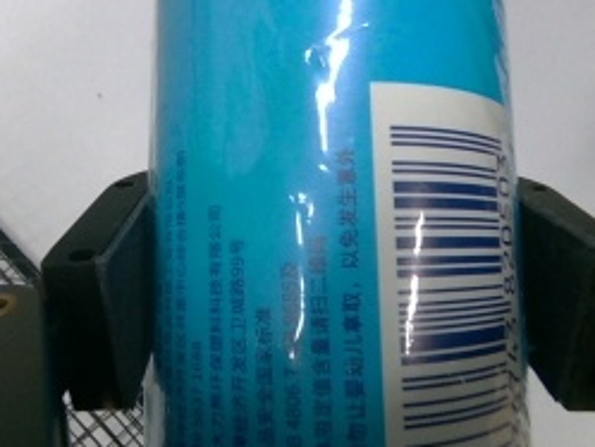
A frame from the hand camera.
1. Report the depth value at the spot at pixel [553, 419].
0.267 m
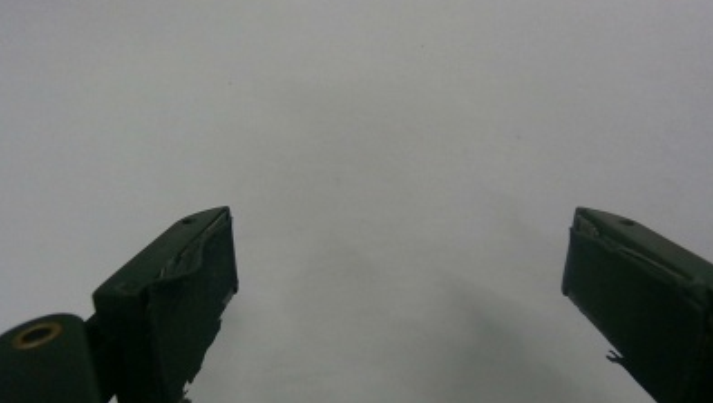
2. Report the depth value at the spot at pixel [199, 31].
0.171 m
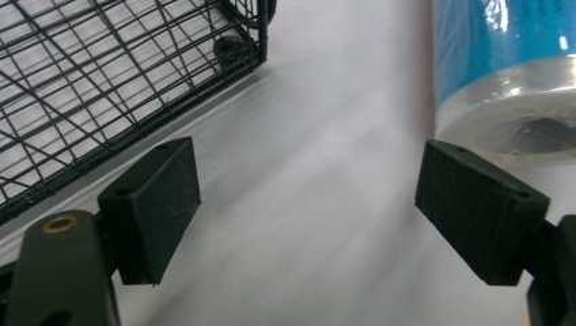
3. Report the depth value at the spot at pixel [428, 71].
0.141 m
